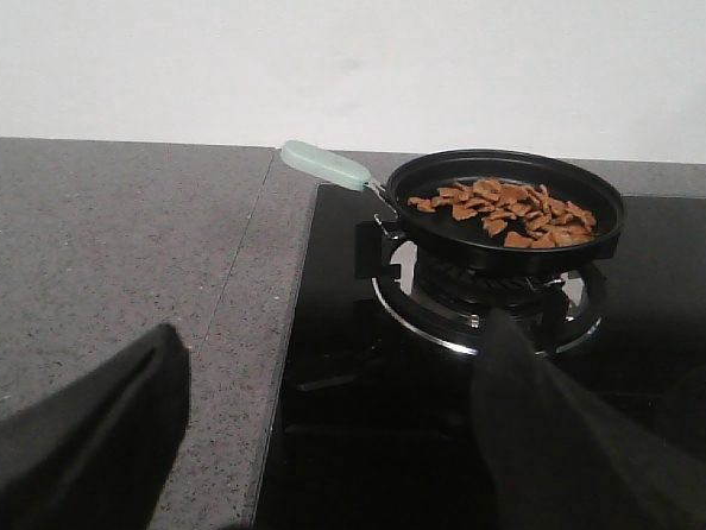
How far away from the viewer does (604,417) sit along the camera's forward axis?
85mm

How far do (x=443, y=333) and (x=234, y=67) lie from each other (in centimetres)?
40.8

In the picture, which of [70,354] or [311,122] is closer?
[70,354]

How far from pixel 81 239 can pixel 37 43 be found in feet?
0.89

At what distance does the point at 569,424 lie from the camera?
0.09 meters

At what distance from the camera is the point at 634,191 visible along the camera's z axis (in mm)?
629

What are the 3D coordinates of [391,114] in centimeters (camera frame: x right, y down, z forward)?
(4.5, -17.5, 67.2)

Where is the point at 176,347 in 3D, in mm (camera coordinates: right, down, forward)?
(-32, 15, 107)

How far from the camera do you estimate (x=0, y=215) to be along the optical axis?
0.55 m

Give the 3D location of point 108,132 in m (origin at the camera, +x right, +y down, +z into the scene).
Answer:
(-0.293, -0.159, 0.692)

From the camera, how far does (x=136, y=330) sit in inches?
16.55

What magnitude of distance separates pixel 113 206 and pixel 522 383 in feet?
1.77

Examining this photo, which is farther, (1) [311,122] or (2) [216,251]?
(1) [311,122]

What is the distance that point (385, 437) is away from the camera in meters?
0.34

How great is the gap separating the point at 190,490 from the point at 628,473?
0.945 ft

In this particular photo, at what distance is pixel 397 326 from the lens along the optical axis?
426 millimetres

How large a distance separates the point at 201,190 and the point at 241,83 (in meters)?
0.14

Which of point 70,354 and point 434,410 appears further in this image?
point 70,354

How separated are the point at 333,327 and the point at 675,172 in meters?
0.48

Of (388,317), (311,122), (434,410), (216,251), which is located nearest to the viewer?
(434,410)

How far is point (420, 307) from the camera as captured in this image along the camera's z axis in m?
0.42

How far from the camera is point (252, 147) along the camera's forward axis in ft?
2.28

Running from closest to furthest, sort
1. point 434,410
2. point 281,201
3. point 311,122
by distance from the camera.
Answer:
1. point 434,410
2. point 281,201
3. point 311,122
